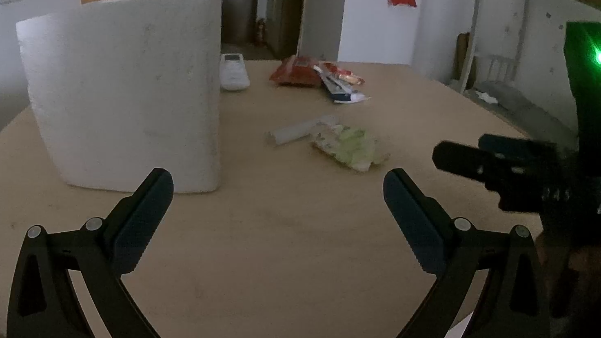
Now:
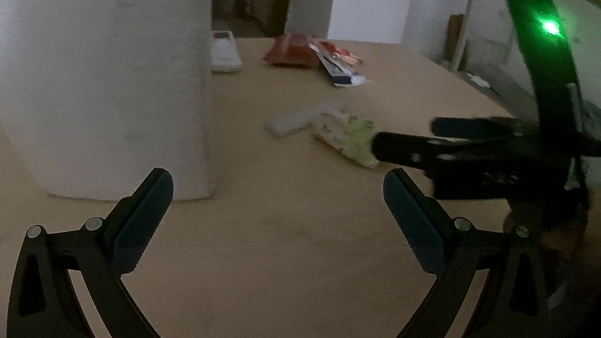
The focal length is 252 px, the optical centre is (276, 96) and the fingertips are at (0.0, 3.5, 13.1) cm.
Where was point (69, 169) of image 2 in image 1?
[93, 161]
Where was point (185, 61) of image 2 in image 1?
[196, 72]
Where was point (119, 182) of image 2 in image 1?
[135, 175]
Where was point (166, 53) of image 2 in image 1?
[181, 69]
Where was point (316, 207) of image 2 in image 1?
[307, 203]
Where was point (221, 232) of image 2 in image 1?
[220, 220]
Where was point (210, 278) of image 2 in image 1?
[207, 257]
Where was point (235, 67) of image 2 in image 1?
[243, 86]
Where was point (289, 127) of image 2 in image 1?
[288, 137]
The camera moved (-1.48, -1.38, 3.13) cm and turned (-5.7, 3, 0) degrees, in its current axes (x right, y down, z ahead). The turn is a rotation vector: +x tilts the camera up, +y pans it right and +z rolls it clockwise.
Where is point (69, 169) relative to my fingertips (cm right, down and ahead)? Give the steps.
In image 1: (93, 161)
Lens distortion: too large to triangulate
Depth ≈ 12.8 cm
Right of the camera ≈ -14.8 cm
Down from the camera ≈ 5.2 cm
From the fingertips = (right, down, depth) - fingertips = (-14.8, 5.2, 12.8) - (0.0, 3.5, 13.1) = (-14.8, 1.7, -0.3) cm
Between the fingers? no
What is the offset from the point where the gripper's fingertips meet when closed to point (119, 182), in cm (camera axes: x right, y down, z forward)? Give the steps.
In image 1: (135, 175)
Lens distortion: too large to triangulate
Depth ≈ 14.4 cm
Right of the camera ≈ -11.0 cm
Down from the camera ≈ 6.0 cm
From the fingertips = (right, down, depth) - fingertips = (-11.0, 6.0, 14.4) - (0.0, 3.5, 13.1) = (-11.0, 2.5, 1.3) cm
Between the fingers? no
